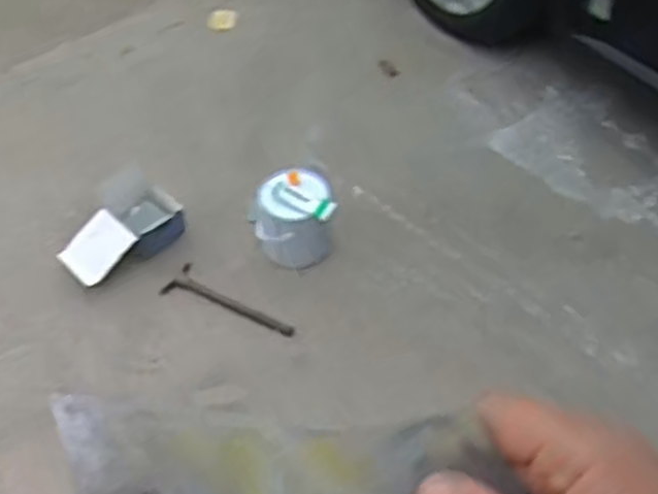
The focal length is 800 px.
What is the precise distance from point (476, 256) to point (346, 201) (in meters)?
0.33

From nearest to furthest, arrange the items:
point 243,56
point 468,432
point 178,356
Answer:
point 468,432
point 178,356
point 243,56

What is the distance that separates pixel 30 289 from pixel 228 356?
46.5 cm

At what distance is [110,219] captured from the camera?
1.78m

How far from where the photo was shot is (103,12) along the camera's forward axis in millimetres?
2490

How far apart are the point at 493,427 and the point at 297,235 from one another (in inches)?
55.46

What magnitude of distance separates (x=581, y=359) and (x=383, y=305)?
0.43 m

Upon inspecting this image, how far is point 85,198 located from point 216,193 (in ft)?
1.06

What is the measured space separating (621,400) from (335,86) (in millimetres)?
1147

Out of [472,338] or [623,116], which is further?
[623,116]

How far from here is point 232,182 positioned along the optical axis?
6.501ft

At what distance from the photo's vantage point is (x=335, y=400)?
161.5 centimetres

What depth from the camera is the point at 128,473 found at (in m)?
0.27

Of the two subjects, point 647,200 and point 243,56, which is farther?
point 243,56

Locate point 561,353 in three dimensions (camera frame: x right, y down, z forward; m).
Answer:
(0.468, 0.213, 1.637)

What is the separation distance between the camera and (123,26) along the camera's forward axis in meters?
2.43

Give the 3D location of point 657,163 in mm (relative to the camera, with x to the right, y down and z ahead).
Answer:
(773, -197, 1904)

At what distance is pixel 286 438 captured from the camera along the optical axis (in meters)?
0.31

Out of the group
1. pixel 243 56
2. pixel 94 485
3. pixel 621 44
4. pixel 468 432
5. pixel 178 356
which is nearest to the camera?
pixel 94 485

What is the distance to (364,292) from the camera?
180.6cm

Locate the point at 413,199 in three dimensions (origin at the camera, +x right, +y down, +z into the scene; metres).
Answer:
(0.199, -0.113, 1.895)

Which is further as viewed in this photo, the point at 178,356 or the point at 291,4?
the point at 291,4

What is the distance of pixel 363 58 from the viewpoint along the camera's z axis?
227.0 cm
